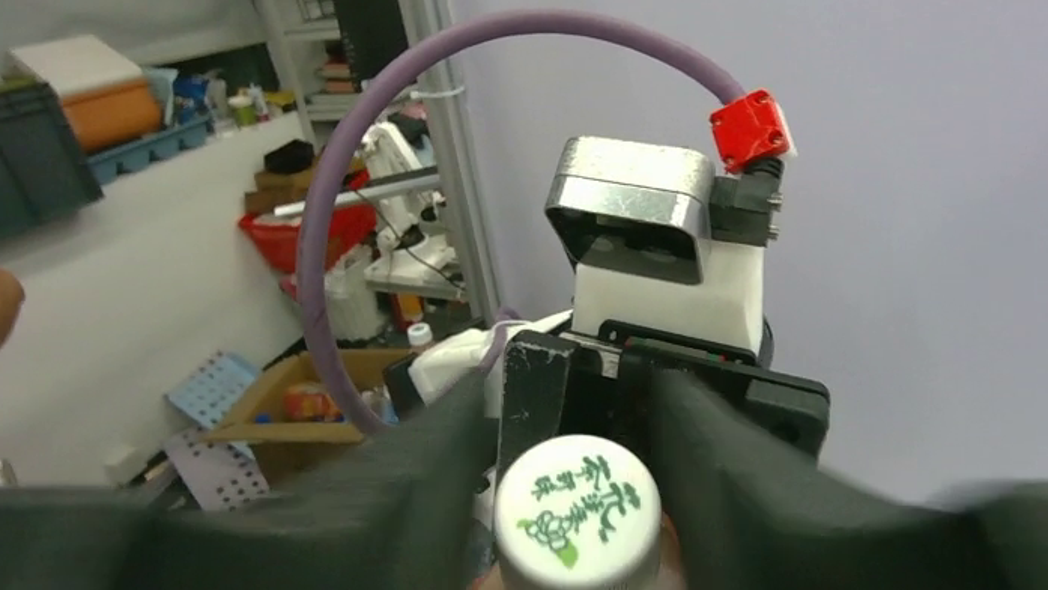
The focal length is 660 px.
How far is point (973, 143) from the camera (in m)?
0.491
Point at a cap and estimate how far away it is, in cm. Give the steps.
Pixel: (576, 492)
Edge pixels: (495, 533), (658, 540)
Apparent size = √((658 - 495)² + (540 - 533)²) = 163 px
Real size ≈ 2.8 cm
Depth = focal length · real size / apparent size = 660 · 2.8 / 163 = 11.3 cm
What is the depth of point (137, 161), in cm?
206.3
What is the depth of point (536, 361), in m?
0.195
